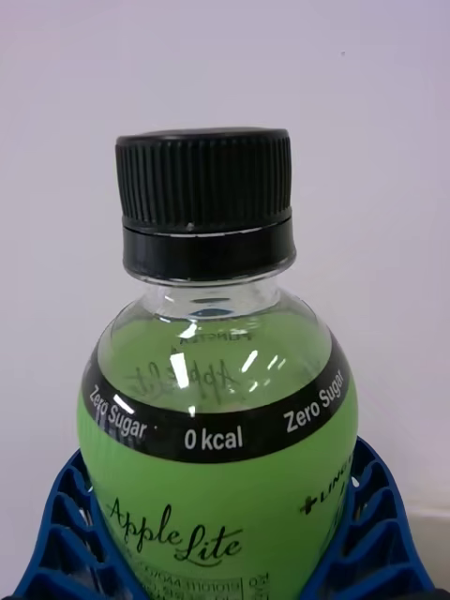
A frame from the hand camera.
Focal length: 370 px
Find the depth of pixel (112,117). Report lengths in centimeters. Tell me briefly.

The distance from the camera to pixel (112,117) is 31.6 cm.

Could you estimate how far pixel (18,515) is from the camera, in centimeters? Tell me briefly.

Pixel (18,515) has a depth from the camera of 31.1 cm.

What is the Euclidean distance between pixel (18,515) and pixel (157,9), in centimeters? Tell me briefly.

Pixel (18,515) and pixel (157,9) sit about 44.9 cm from each other.

Pixel (333,15): less than 20 cm from camera?

no

Distance of pixel (289,87) from the lens, in centimeters? Use a full sentence.

The distance from the camera to pixel (289,87) comes out to 29.6 cm.

Report the point-to-point distance between pixel (333,15) and pixel (418,473). Report lengths in centimeters. Use a full sentence.

The real-world distance between pixel (333,15) and pixel (418,473) is approximately 36.4 cm.

